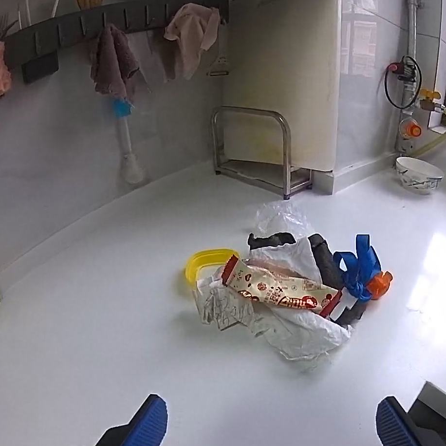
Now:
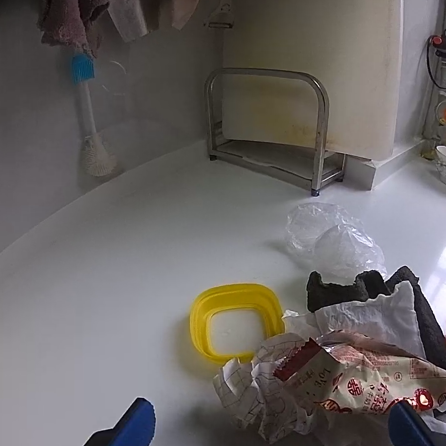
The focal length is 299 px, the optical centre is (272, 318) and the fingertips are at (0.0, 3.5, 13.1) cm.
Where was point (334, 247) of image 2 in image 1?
[276, 226]
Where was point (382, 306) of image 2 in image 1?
[291, 251]
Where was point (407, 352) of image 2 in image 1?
[303, 276]
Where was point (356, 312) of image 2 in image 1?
[271, 253]
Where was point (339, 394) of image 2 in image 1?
[252, 288]
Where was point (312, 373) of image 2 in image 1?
[235, 273]
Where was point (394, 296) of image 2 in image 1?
[296, 245]
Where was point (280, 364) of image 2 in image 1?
[223, 274]
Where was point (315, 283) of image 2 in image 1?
[251, 239]
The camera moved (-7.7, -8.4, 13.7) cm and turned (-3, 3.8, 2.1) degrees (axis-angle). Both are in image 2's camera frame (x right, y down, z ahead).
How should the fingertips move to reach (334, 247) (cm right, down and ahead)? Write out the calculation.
Match in image 1: (276, 226)
Lens distortion: small
Corrected for the turn = (276, 226) rotated by (3, -3.8, -2.1) degrees = (252, 209)
Disparity in x = 252 - 334 = -82 px
Pixels from centre = 252 - 272 = -20 px
Depth = (focal length * move right - pixels from centre * move ahead) / disparity = (299 * (-7.7) - (-20) * 13.7) / (-82) = (-2302.3 - (-274)) / (-82) = -2028.3 / (-82) = 24.7 cm
Right of the camera ~ 5.3 cm
Down from the camera ~ -6.1 cm
Offset = (right, down, depth) - fingertips = (5.3, -6.1, 24.7) - (0.0, 3.5, 13.1) = (5.3, -9.6, 11.6) cm
Between the fingers? no
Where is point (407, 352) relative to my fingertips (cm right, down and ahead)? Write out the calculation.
Match in image 1: (303, 276)
Lens distortion: too large to triangulate
Depth by eye ~ 17.5 cm
Right of the camera ~ 8.5 cm
Down from the camera ~ 2.1 cm
Offset = (right, down, depth) - fingertips = (8.5, 2.1, 17.5) - (0.0, 3.5, 13.1) = (8.5, -1.4, 4.4) cm
Between the fingers? no
